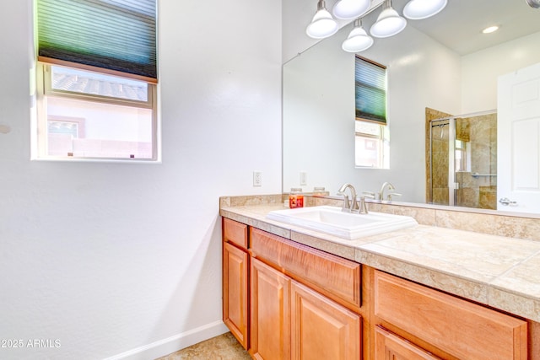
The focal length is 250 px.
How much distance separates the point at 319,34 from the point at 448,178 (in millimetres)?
1222

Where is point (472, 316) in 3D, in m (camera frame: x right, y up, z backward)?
(0.47, -0.32, -0.58)

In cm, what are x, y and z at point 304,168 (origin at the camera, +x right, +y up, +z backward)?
(27, 9, -201)

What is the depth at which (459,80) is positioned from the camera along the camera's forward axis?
1.12 metres

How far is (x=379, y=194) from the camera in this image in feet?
4.91

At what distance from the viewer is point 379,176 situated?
1.51 metres

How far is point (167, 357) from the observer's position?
1585 mm

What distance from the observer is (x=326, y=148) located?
187 centimetres

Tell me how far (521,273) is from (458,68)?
36.5 inches

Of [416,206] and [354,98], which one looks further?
[354,98]

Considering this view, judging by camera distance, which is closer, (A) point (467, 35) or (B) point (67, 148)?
(A) point (467, 35)

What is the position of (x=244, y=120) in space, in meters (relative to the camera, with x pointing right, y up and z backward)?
(-0.20, 0.46, -1.92)

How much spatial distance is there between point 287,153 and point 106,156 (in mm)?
1280

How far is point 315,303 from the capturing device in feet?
3.29

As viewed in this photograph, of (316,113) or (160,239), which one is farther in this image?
(316,113)

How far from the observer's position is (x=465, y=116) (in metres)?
1.11

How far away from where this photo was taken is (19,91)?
1.25 m

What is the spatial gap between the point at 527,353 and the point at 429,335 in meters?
0.18

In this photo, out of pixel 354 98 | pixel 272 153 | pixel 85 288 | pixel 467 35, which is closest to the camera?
pixel 467 35

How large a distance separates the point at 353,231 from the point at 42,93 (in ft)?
5.75

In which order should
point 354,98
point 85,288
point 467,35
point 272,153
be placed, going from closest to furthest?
1. point 467,35
2. point 85,288
3. point 354,98
4. point 272,153

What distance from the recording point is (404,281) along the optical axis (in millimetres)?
719

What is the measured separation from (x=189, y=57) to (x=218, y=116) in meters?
0.43
